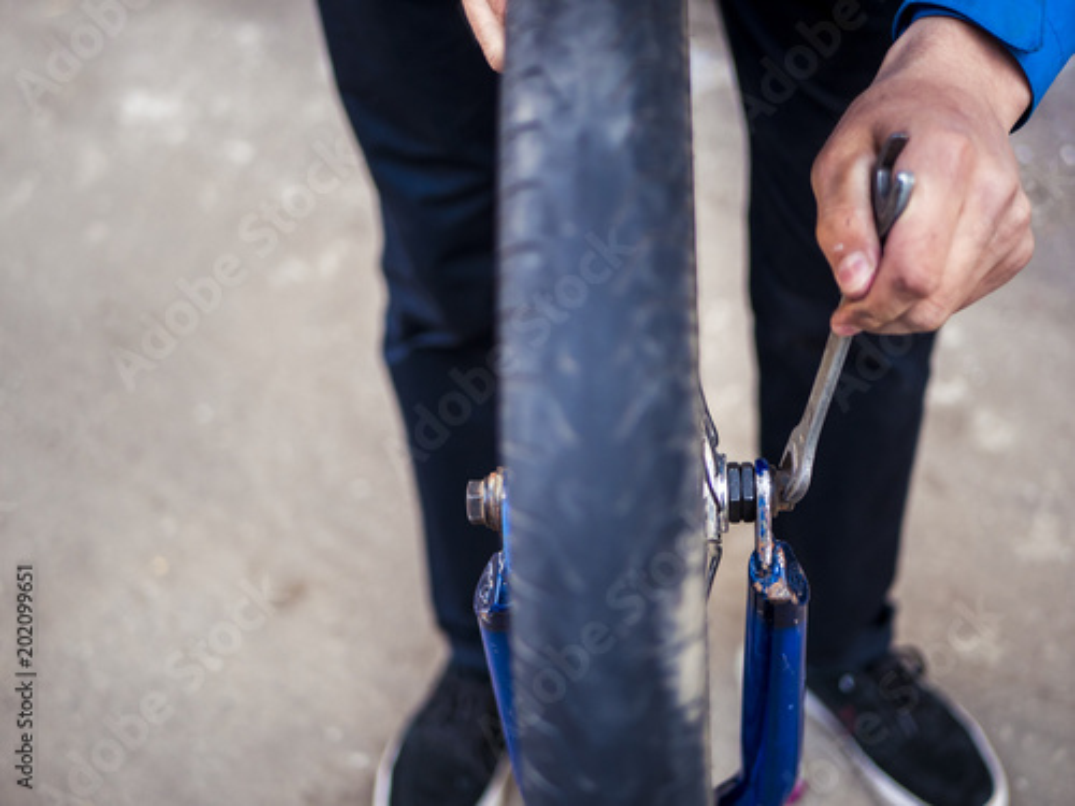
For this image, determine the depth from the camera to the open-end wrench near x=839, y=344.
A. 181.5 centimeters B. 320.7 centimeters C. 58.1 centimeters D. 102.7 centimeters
C. 58.1 centimeters
